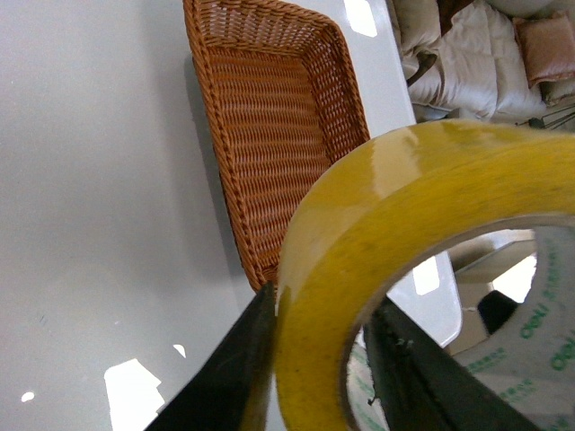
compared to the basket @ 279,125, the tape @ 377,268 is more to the right in this shot.
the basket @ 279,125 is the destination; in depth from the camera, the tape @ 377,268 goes farther
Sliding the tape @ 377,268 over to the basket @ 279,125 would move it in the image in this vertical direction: up.
